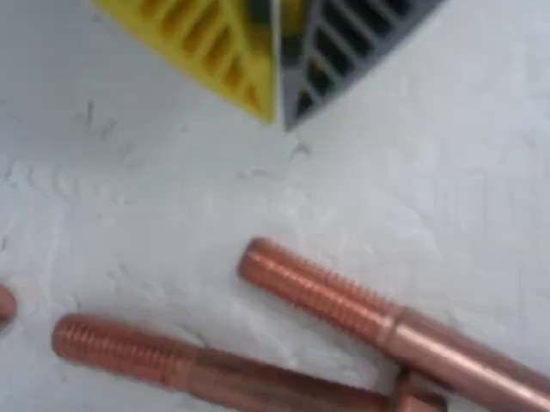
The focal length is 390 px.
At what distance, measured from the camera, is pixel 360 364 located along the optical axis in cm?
14.1

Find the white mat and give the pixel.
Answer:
[447, 172]

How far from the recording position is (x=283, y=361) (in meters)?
0.14

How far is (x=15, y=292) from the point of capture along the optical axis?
0.14 meters

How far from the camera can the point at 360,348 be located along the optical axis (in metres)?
0.14

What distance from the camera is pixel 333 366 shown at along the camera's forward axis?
0.14m

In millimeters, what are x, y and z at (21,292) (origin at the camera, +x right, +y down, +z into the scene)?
(-90, 34, 144)

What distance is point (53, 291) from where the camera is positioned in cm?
14.4

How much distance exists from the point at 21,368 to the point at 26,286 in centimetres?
2.9

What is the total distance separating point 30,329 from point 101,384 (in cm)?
3.3

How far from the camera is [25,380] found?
138mm

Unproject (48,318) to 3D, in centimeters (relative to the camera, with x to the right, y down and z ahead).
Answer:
(-7.9, 4.3, 14.2)

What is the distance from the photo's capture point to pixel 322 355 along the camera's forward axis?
0.462 ft
